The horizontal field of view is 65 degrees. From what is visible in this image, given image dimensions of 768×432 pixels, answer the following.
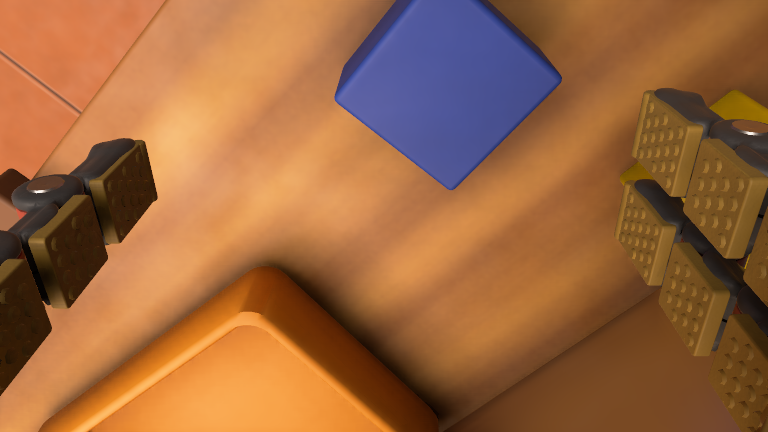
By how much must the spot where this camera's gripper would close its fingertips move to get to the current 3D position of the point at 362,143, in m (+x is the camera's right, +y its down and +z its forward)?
(-0.009, -0.013, 0.050)

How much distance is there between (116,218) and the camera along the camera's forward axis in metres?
0.149

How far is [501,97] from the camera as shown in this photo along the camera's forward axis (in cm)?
17.4

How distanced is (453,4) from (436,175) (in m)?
0.051

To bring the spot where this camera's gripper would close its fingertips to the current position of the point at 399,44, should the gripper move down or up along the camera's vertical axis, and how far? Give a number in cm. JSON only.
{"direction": "up", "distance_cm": 3.4}

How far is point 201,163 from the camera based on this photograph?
8.82 inches

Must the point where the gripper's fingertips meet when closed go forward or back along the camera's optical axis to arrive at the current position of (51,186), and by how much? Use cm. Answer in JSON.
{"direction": "back", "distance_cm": 3.1}

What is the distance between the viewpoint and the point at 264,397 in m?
0.278

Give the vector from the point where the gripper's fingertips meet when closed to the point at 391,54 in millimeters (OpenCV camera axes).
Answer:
(1, -31, 0)

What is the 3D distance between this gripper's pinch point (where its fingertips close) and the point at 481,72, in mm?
38

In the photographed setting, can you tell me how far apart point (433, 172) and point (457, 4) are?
0.050 meters

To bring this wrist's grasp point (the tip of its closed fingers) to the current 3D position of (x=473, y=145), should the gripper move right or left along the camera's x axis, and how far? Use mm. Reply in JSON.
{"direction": "right", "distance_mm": 26}

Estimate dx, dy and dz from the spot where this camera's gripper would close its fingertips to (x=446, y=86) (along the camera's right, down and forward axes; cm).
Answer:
(1.7, -2.3, 0.4)

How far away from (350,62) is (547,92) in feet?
0.205

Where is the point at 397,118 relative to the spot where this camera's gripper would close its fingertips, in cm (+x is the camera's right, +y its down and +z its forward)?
(0.3, -1.5, 0.9)

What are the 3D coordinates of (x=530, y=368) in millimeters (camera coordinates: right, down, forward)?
(66, 69, 270)

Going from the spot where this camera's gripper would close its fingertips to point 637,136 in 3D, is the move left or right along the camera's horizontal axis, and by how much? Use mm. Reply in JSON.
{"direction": "right", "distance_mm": 66}

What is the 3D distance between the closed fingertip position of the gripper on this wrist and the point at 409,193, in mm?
61

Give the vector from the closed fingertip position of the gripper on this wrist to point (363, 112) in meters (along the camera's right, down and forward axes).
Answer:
(-0.007, -0.017, 0.009)

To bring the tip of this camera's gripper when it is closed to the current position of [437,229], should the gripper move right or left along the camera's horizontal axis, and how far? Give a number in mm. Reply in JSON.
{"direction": "right", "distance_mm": 20}
